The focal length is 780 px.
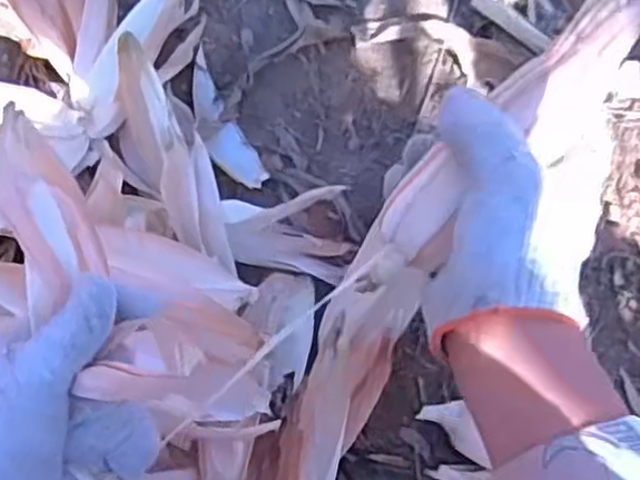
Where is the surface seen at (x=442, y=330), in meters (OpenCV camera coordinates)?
(0.055, 0.043, 0.375)

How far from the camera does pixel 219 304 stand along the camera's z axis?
0.65 meters

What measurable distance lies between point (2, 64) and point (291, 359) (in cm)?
47.7

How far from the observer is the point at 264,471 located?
0.68 metres

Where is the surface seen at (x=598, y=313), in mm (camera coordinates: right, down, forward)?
(273, 76, 835)

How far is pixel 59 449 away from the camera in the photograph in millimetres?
326

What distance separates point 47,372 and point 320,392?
1.312 ft

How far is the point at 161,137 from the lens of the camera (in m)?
0.74

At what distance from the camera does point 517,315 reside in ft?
1.15

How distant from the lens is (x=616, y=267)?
0.84 meters

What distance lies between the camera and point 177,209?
0.75m

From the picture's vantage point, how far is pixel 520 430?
0.35m

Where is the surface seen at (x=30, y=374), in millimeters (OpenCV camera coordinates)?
(-122, 57, 313)

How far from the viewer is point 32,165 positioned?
367mm

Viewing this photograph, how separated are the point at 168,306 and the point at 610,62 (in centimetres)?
36.3
